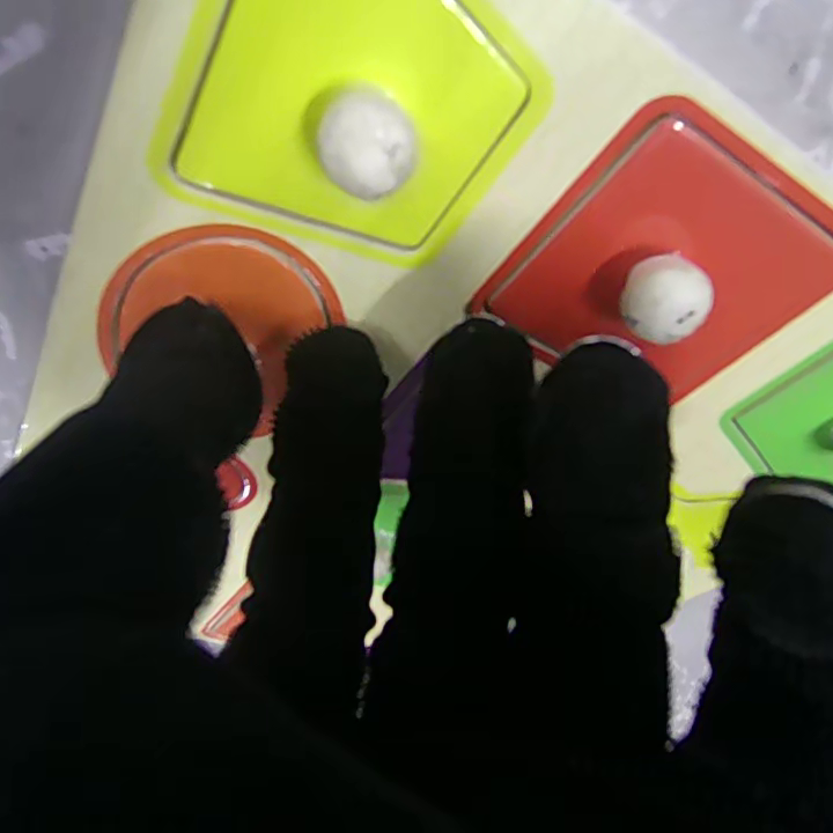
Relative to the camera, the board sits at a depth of 4 inches.
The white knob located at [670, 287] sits 4 inches from the camera.
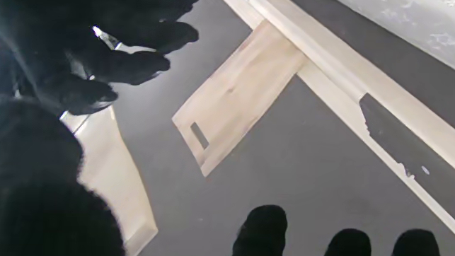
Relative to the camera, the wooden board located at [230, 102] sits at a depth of 29 inches.
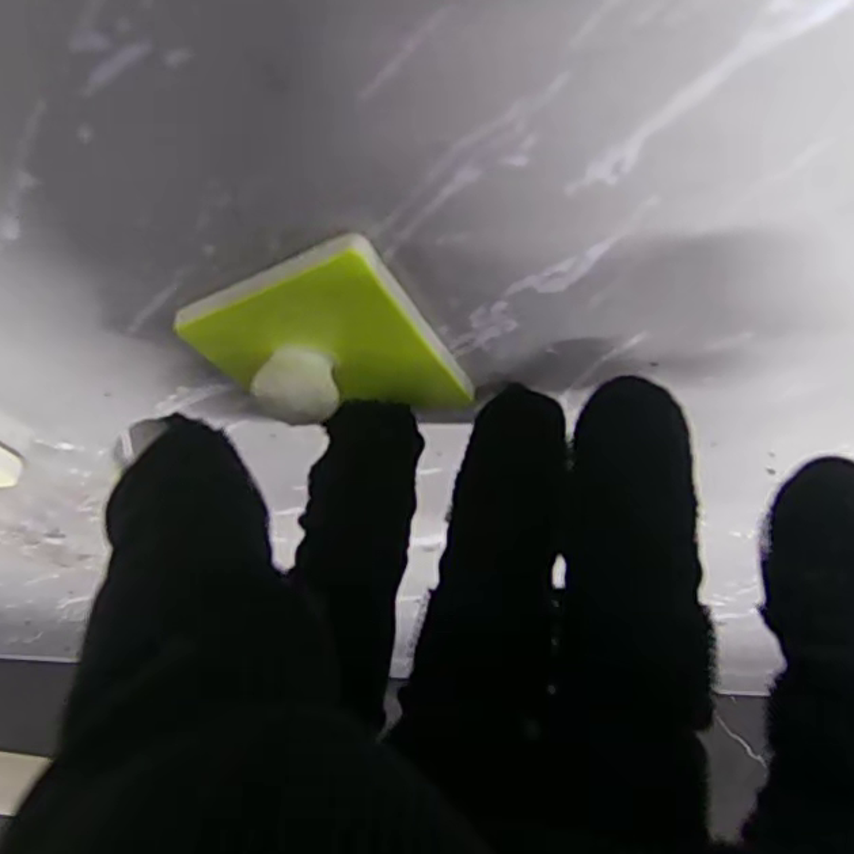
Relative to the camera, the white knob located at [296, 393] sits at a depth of 5 inches.
